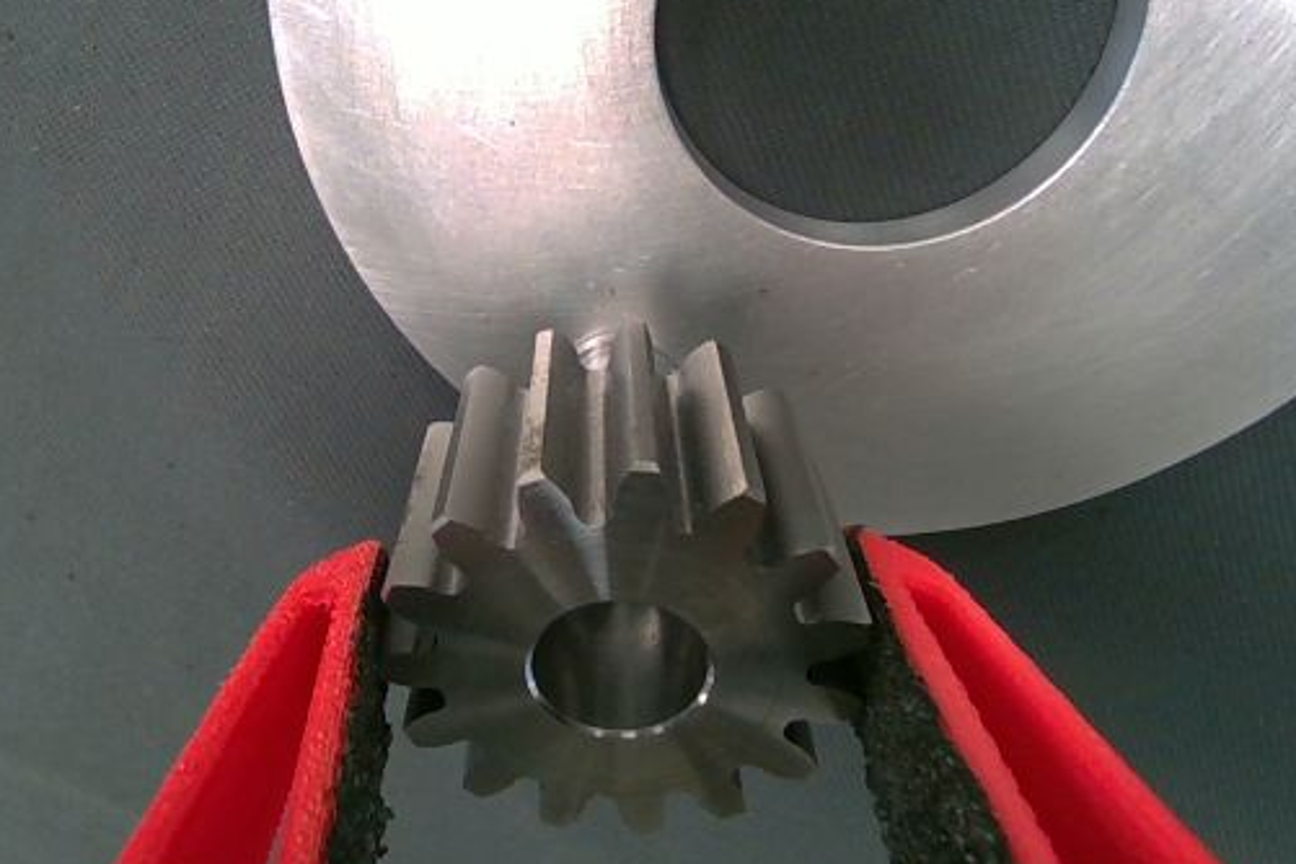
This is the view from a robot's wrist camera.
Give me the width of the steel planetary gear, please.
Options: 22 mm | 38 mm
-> 38 mm
